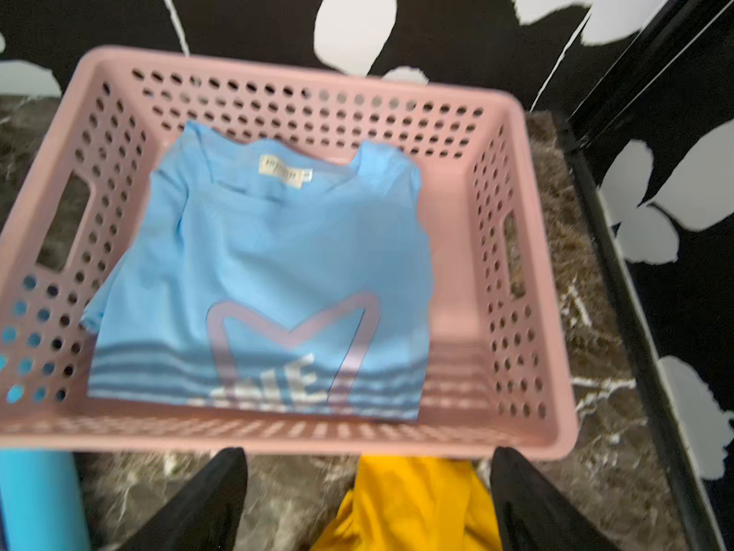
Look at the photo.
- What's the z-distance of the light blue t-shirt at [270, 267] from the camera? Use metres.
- Relative to the camera, the light blue t-shirt at [270, 267] sits at a depth of 0.244 metres.
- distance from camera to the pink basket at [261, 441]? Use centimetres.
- The pink basket at [261, 441] appears at a camera distance of 16.3 centimetres.
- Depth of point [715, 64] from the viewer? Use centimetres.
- The estimated depth of point [715, 64] from the camera is 28.7 centimetres.
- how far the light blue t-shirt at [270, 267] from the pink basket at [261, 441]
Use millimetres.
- The Euclidean distance from the light blue t-shirt at [270, 267] to the pink basket at [261, 441] measures 122 millimetres.
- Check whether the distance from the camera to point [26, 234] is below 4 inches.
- no
